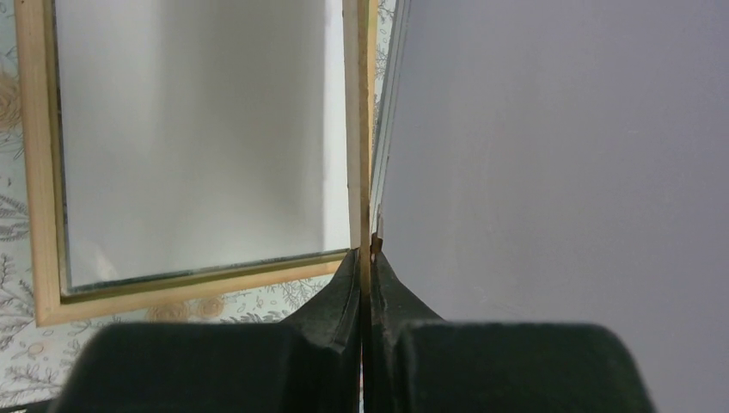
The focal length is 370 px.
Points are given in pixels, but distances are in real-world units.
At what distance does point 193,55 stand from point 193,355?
387 millimetres

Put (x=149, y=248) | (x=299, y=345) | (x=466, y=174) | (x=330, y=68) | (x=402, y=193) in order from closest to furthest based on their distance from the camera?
(x=299, y=345) → (x=149, y=248) → (x=330, y=68) → (x=466, y=174) → (x=402, y=193)

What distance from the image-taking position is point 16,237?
284 millimetres

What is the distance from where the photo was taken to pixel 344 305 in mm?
88

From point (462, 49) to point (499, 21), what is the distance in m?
0.056

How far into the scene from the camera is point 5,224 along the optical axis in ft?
0.915

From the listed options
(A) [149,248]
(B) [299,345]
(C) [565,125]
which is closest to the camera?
(B) [299,345]

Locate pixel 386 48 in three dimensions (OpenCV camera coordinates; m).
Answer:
(0.025, -0.222, 0.507)

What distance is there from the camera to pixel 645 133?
1.134ft

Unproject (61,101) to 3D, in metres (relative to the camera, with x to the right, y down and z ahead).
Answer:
(-0.243, -0.087, 0.292)

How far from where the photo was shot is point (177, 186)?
1.164ft

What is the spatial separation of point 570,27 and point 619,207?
0.660 feet

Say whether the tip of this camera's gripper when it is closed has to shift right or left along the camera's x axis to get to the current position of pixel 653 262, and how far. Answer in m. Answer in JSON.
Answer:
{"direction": "right", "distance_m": 0.262}

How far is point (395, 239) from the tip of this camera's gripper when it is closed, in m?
0.419

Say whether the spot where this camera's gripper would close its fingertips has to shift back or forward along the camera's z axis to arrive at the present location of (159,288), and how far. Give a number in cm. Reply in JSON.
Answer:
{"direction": "forward", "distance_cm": 19.3}

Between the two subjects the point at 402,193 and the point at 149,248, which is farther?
the point at 402,193

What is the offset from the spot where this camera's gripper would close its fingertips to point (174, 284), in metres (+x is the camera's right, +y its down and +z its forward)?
(-0.185, 0.052, 0.205)

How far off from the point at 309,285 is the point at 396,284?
0.383 meters

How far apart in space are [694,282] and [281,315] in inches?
16.18

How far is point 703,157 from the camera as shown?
1.033 feet

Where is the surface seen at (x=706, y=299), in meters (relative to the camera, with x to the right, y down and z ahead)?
(0.284, 0.075, 0.308)

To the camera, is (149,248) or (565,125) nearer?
(149,248)

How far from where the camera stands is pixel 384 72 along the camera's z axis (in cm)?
51.2

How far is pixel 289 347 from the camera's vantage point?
3.2cm

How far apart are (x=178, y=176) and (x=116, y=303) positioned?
12.4cm

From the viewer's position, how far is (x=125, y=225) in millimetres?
330

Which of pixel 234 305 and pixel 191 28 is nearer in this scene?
pixel 191 28
